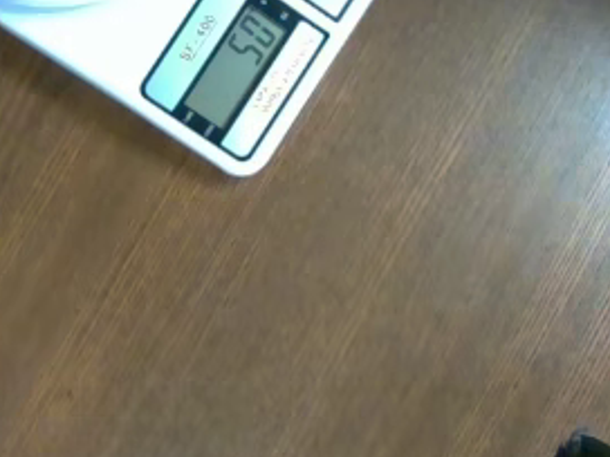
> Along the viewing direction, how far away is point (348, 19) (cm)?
approximately 32.0cm
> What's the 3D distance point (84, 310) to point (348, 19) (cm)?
approximately 17.3cm
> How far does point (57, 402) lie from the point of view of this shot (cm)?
approximately 31.2cm
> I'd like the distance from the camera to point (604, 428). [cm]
approximately 34.3cm
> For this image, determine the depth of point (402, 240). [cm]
approximately 33.5cm
